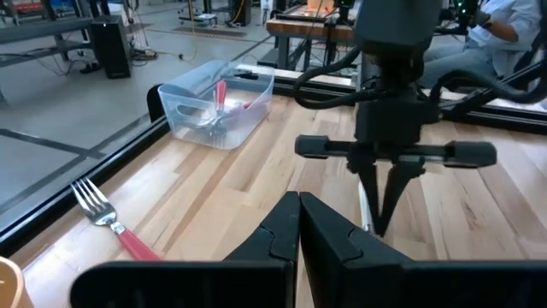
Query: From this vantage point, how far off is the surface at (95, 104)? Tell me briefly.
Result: 2.55m, roughly.
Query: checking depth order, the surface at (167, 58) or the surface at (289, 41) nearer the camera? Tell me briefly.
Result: the surface at (289, 41)
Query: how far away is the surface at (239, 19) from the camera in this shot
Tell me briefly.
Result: Estimated at 5.36m.
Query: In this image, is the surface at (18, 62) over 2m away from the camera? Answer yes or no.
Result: Yes
